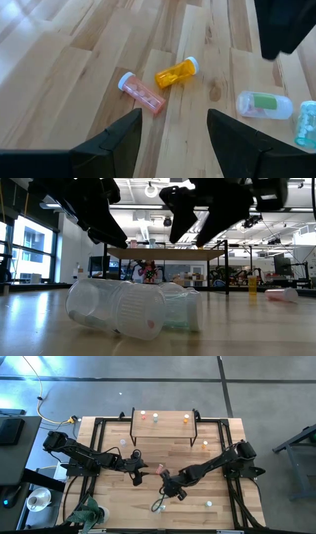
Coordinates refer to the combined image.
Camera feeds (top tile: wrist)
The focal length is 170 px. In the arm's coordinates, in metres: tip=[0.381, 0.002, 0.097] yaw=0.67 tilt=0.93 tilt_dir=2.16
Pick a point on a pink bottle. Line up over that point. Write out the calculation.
Pink bottle: pixel (142, 94)
Where the gripper would land: (161, 154)
Error right in the picture: about -0.028 m
Error up in the picture: about 0.073 m
Picture right, in the arm's axes = (cos(yaw), sin(yaw)) = (cos(0.67), sin(0.67)) = (0.784, 0.621)
Picture up, in the arm's axes = (-sin(yaw), cos(yaw)) = (-0.621, 0.784)
Move = error right * picture right + error up * picture up = -0.028 * (0.784, 0.621) + 0.073 * (-0.621, 0.784) = (-0.067, 0.040) m
Goal = tip + move = (0.381, 0.002) + (-0.067, 0.040) = (0.314, 0.042) m
Length of the move = sqrt((-0.067)^2 + 0.040^2) = 0.078 m
Already lined up (within 0.02 m)? 0.078 >= 0.02, so no
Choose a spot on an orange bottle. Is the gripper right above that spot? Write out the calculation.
Orange bottle: pixel (176, 73)
Where the gripper would land: (161, 154)
Error right in the picture: about 0.020 m
Error up in the picture: about 0.109 m
Picture right, in the arm's axes = (cos(yaw), sin(yaw)) = (cos(0.67), sin(0.67)) = (0.784, 0.621)
Picture up, in the arm's axes = (-sin(yaw), cos(yaw)) = (-0.621, 0.784)
Move = error right * picture right + error up * picture up = 0.020 * (0.784, 0.621) + 0.109 * (-0.621, 0.784) = (-0.052, 0.098) m
Goal = tip + move = (0.381, 0.002) + (-0.052, 0.098) = (0.329, 0.100) m
Length of the move = sqrt((-0.052)^2 + 0.098^2) = 0.111 m
Lined up (within 0.02 m)? 0.111 >= 0.02, so no
